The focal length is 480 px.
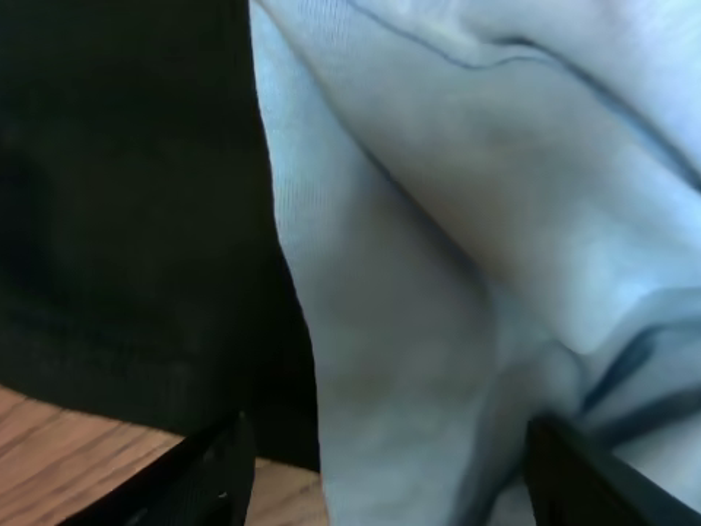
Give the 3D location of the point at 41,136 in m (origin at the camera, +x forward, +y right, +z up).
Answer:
(0.113, -0.070, 0.029)

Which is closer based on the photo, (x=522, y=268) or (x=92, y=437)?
(x=522, y=268)

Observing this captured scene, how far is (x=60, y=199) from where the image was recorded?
0.114 meters

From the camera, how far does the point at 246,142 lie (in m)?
0.111

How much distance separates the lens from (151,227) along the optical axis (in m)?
0.115

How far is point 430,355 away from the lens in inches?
4.24

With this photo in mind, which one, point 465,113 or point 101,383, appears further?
point 101,383

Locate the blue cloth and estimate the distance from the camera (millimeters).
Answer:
[539,219], 97 millimeters

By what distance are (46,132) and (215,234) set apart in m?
0.044

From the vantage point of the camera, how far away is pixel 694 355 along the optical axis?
99mm

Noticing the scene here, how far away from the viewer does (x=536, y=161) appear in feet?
0.310

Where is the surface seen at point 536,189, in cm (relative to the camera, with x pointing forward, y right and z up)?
(9.6, 3.9, 1.5)

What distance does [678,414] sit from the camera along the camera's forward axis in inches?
3.95

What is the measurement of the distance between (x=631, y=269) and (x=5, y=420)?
15.2 centimetres

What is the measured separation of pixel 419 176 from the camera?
0.101m

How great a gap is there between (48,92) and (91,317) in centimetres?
5.2

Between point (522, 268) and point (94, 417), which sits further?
point (94, 417)
